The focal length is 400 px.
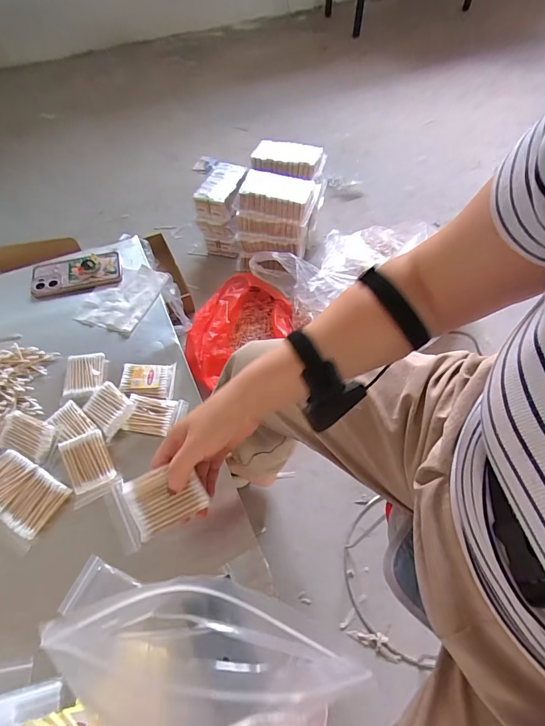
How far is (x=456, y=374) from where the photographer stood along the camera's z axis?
18.69 inches

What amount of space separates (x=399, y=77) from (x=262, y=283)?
1269 mm

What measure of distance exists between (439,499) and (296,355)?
0.214 m

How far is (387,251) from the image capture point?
46.32 inches

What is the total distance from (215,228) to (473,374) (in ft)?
3.385

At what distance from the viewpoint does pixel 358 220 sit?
4.918ft

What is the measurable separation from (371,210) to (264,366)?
51.69 inches

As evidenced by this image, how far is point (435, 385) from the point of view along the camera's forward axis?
47.2cm

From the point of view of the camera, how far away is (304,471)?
0.992 meters

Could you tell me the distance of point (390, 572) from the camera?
0.481 metres

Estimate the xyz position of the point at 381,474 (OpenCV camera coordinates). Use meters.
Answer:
(0.138, 0.142, 0.507)

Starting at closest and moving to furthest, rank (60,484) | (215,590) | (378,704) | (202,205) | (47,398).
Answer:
1. (215,590)
2. (60,484)
3. (47,398)
4. (378,704)
5. (202,205)

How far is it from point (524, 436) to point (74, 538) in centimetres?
52.1

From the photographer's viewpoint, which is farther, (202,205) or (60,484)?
(202,205)

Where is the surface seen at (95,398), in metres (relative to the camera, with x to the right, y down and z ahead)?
(-0.260, 0.052, 0.585)

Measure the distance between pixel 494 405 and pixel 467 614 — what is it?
259 mm

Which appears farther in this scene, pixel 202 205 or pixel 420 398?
pixel 202 205

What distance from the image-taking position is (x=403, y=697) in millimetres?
739

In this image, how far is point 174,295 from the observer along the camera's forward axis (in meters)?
1.159

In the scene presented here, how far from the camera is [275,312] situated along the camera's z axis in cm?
113.4

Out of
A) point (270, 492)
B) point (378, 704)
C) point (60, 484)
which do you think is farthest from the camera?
point (270, 492)

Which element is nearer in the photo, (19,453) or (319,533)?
(19,453)

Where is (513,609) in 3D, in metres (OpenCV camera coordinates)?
(0.180, 0.184, 0.297)
